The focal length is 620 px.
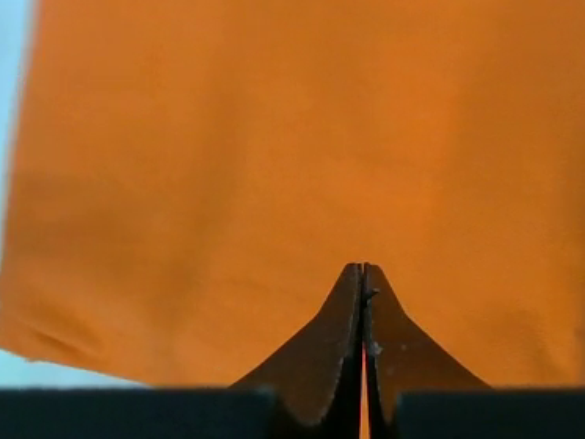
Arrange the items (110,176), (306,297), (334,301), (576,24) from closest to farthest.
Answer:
(334,301) → (576,24) → (306,297) → (110,176)

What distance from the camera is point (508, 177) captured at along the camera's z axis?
0.700 ft

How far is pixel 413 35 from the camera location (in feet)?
0.78

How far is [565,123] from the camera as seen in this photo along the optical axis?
20.1cm

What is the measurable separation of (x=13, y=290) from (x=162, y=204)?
0.12 meters

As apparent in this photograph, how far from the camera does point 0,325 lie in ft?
1.21

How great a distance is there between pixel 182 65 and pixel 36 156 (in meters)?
0.11

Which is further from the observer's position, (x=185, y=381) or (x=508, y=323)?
(x=185, y=381)

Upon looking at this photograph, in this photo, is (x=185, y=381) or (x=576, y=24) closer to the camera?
(x=576, y=24)

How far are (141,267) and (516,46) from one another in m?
0.20

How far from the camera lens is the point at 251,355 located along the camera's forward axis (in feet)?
0.91

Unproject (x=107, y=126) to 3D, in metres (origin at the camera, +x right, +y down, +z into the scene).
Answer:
(-0.092, -0.047, 0.320)

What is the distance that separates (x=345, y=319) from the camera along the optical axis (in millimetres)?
109

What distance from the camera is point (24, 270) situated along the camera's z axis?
354 millimetres

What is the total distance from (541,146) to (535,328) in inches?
2.51

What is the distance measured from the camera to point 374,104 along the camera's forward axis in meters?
0.25

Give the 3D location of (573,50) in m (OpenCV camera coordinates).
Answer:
(0.096, -0.058, 0.199)

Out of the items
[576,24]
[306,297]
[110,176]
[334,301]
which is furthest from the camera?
[110,176]

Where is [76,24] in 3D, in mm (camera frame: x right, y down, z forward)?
(-108, -99, 320)

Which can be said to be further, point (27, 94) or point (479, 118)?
point (27, 94)

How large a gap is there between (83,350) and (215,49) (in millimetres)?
170

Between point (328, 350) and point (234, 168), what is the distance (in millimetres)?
197

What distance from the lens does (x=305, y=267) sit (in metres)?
0.27
